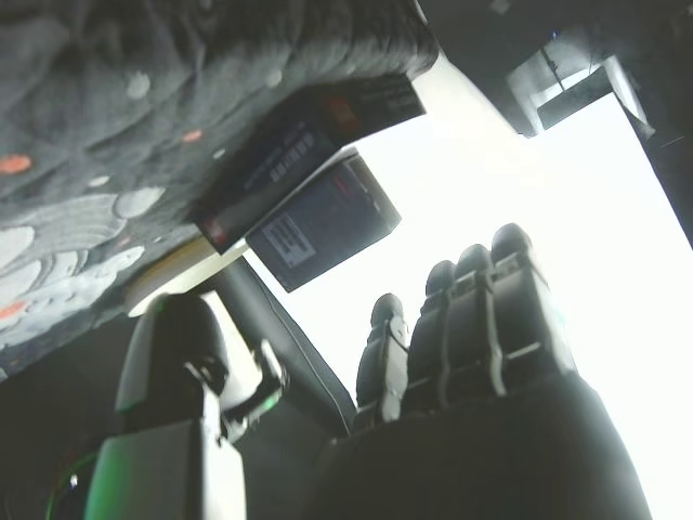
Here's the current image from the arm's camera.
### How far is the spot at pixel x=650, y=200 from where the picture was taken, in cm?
around 31.5 centimeters

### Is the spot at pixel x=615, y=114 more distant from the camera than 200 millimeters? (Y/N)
Y

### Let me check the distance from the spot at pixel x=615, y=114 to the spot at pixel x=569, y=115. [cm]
around 4.1 centimeters

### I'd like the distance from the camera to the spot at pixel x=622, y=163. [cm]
around 30.9 centimeters

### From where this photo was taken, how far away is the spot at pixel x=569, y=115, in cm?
around 30.2 centimeters

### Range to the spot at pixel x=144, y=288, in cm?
around 31.3 centimeters

